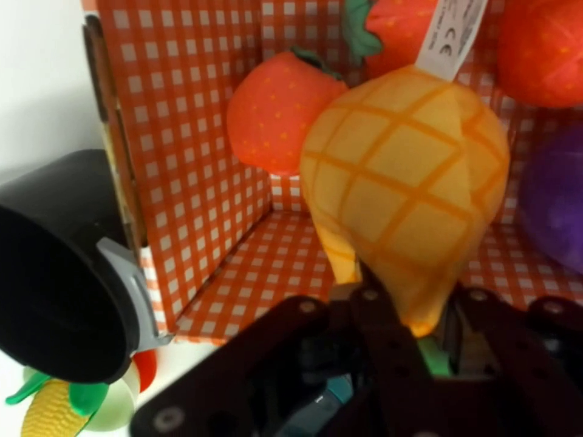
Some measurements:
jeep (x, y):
not found
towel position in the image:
not in frame
